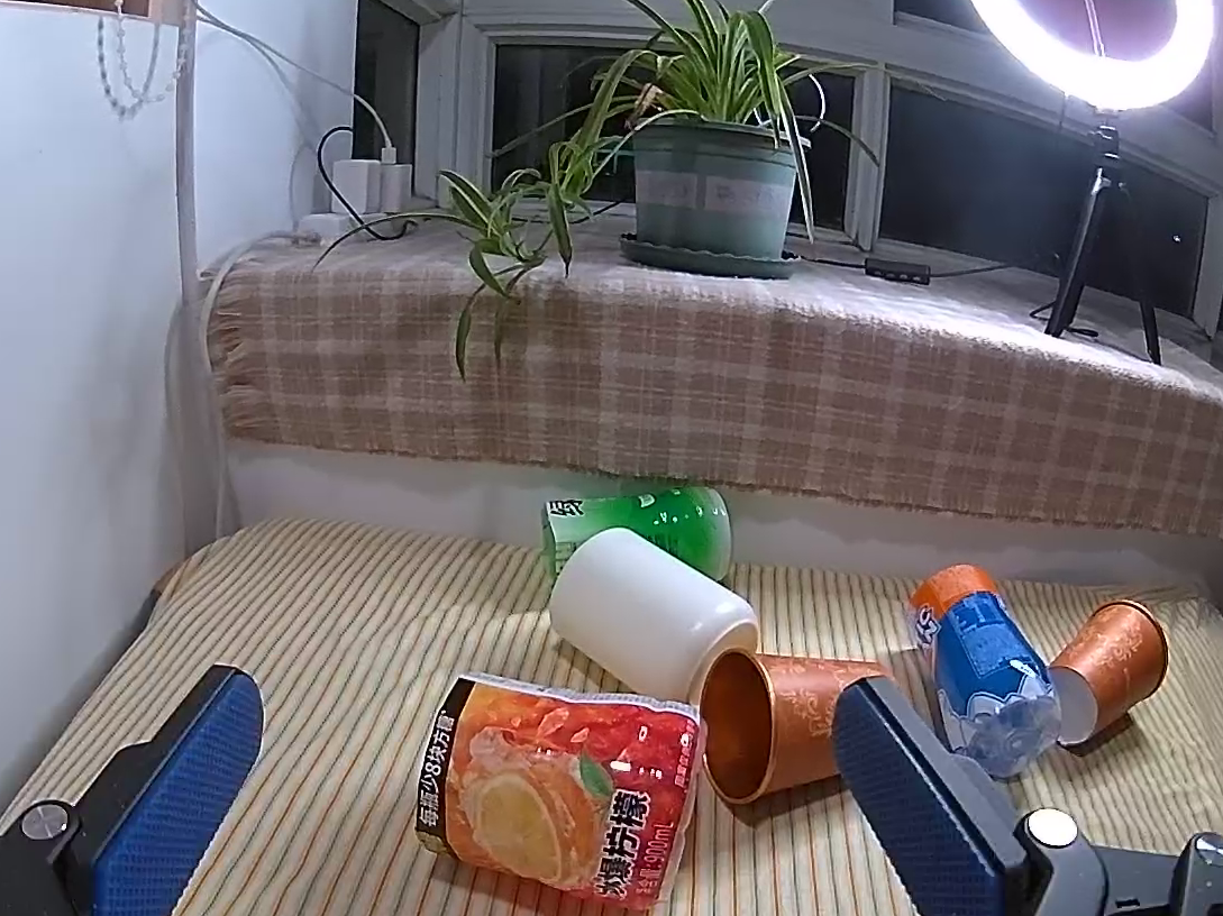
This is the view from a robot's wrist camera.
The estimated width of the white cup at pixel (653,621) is 69 mm.
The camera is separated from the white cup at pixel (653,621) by 340 mm.
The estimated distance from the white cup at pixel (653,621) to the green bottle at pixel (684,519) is 114 mm.
